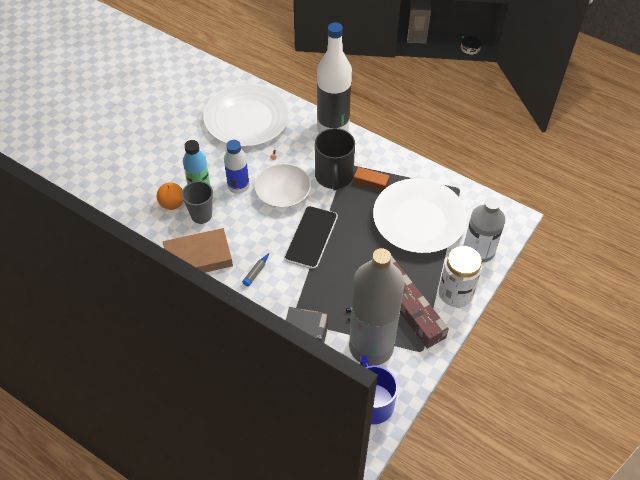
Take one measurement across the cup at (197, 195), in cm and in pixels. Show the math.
Actual size ≈ 8.8 cm
Edge pixels: (197, 181), (197, 222)
Size in the image = 222 − 181 = 41 px
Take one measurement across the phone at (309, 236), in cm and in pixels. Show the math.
Actual size ≈ 7.2 cm
Edge pixels: (295, 231), (326, 243)
Size in the image = √((326 − 295)² + (243 − 231)²) = 33 px
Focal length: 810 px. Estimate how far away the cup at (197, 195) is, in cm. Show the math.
Distance = focal length × actual size / size in the image = 810 × 8.8 / 41 = 173.9 cm
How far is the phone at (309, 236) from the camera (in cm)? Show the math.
Distance = focal length × actual size / size in the image = 810 × 7.2 / 33 = 176.7 cm
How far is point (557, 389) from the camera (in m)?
2.549
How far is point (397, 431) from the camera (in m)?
1.476
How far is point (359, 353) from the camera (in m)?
1.529
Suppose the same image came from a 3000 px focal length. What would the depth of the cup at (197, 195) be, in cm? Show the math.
Distance = focal length × actual size / size in the image = 3000 × 8.8 / 41 = 643.9 cm
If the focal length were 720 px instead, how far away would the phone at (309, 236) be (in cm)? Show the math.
Distance = focal length × actual size / size in the image = 720 × 7.2 / 33 = 157.1 cm
